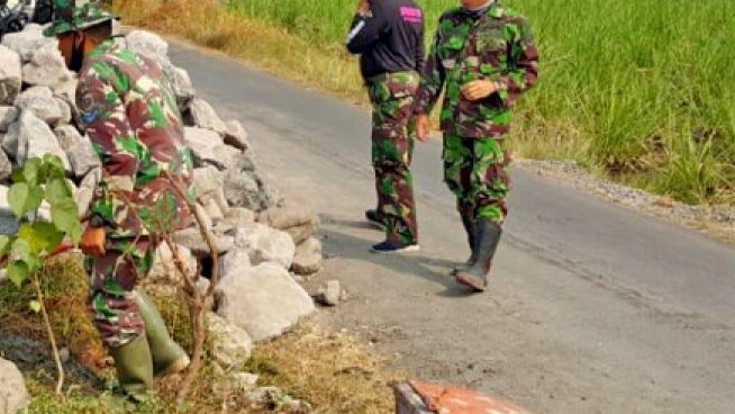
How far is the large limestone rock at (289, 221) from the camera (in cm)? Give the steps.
Edges: (270, 206), (312, 234)
Real span ≈ 33.7 cm
Apparent span = √((312 - 270)² + (234 - 206)²) = 50 px
Focal length ≈ 1030 px
Distance from the camera = focal length · real span / apparent span = 1030 · 33.7 / 50 = 694.2 cm
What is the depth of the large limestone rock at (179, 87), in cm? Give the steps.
Edges: (170, 62), (186, 105)
Real span ≈ 40.1 cm
Apparent span = √((186 - 170)² + (105 - 62)²) = 46 px
Distance from the camera = focal length · real span / apparent span = 1030 · 40.1 / 46 = 897.9 cm
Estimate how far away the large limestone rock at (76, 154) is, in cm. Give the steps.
Edges: (64, 124), (85, 175)
Real span ≈ 36.8 cm
Apparent span = √((85 - 64)² + (175 - 124)²) = 55 px
Distance from the camera = focal length · real span / apparent span = 1030 · 36.8 / 55 = 689.2 cm
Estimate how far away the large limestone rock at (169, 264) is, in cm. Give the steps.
Edges: (149, 270), (198, 270)
Real span ≈ 28.1 cm
Apparent span = 198 - 149 = 49 px
Distance from the camera = focal length · real span / apparent span = 1030 · 28.1 / 49 = 590.7 cm
